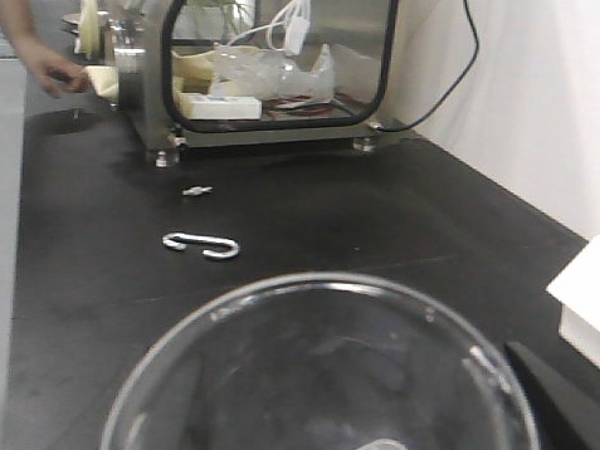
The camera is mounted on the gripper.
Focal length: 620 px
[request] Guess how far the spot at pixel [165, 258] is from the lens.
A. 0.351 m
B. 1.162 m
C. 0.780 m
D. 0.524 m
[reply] C
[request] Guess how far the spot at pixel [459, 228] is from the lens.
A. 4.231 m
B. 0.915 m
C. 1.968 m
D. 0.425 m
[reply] B
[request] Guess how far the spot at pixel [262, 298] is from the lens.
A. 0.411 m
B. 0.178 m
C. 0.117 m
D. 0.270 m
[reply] C
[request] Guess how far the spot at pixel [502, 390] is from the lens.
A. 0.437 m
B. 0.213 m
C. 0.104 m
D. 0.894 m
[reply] C
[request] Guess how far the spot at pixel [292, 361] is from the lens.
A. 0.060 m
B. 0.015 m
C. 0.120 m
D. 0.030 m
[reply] C
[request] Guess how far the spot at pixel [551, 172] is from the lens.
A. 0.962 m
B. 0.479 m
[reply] A
